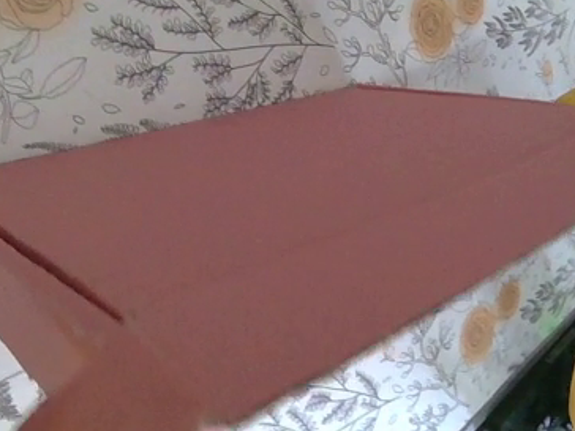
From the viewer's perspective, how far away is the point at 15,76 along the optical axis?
0.649 feet

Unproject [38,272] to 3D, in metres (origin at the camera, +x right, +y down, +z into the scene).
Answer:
(-0.047, 0.011, 0.115)

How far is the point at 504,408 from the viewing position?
44.1 centimetres

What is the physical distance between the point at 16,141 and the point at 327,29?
6.07 inches

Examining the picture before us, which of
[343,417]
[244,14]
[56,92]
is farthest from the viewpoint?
[343,417]

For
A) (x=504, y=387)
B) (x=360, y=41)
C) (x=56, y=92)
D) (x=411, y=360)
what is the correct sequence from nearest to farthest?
(x=56, y=92) → (x=360, y=41) → (x=411, y=360) → (x=504, y=387)

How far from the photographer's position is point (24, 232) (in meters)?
0.132

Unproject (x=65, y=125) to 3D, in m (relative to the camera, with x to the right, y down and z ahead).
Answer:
(-0.078, -0.032, 0.212)

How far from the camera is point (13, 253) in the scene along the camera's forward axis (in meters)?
0.124

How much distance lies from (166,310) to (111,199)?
66 millimetres

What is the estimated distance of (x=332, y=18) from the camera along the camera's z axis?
11.40 inches

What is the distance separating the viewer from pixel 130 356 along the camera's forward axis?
86 millimetres

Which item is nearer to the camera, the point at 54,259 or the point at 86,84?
the point at 54,259

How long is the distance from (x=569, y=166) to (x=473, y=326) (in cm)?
26.9

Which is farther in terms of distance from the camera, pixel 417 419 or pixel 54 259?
pixel 417 419

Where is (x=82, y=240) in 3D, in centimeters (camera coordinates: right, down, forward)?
(-4.2, 0.5, 12.6)

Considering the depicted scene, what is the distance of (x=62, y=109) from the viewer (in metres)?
0.210

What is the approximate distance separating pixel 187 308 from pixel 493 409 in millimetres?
396

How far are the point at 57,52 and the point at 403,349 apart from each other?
9.84 inches

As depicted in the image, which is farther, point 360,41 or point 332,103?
point 360,41

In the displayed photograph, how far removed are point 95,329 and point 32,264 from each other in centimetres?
3.4

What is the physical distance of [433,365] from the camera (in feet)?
1.256

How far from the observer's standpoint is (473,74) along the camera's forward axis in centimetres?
37.3
